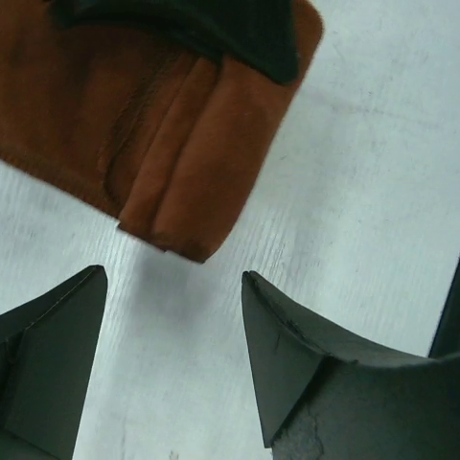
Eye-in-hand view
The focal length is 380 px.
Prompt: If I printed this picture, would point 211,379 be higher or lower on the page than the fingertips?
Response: Lower

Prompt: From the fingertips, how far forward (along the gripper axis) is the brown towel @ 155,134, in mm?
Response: 98 mm

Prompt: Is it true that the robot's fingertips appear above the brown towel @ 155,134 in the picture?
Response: No

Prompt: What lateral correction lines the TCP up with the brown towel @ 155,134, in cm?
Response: Left by 1.3 cm

